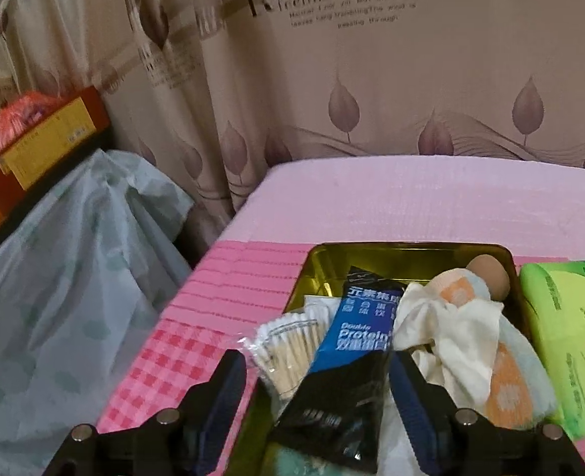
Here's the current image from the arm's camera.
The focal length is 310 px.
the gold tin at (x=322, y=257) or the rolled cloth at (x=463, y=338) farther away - The gold tin
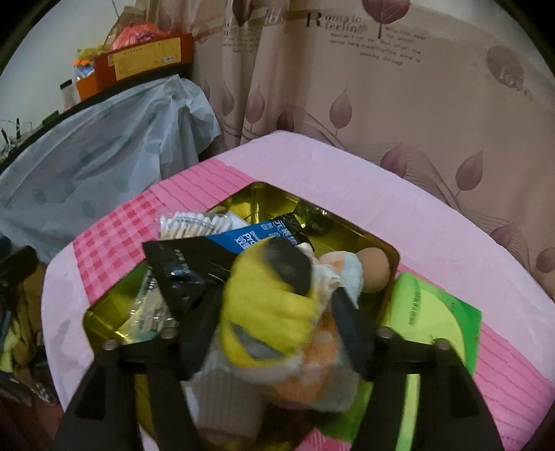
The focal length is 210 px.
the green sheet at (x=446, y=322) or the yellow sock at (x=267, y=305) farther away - The green sheet
